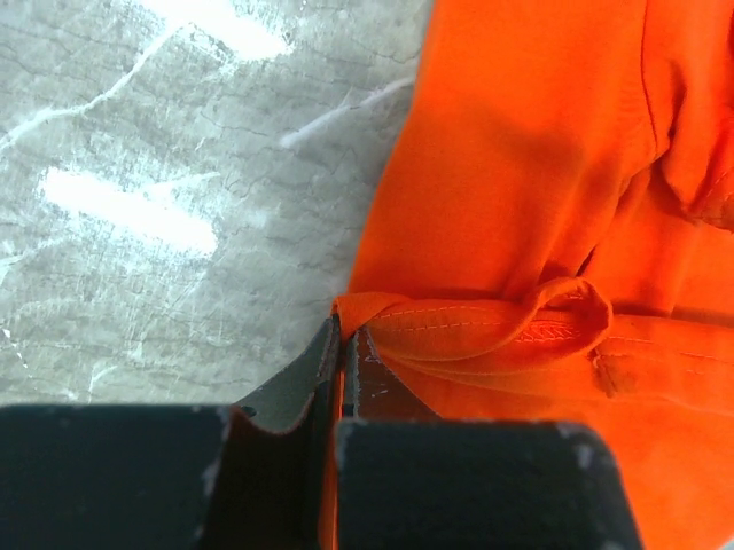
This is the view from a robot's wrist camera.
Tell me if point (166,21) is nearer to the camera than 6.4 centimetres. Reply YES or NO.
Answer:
NO.
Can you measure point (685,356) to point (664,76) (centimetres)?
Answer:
9.6 centimetres.
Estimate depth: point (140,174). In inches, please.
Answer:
5.6 inches.
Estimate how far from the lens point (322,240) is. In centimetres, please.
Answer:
15.9 centimetres.
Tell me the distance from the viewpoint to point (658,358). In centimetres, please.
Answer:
15.8 centimetres.
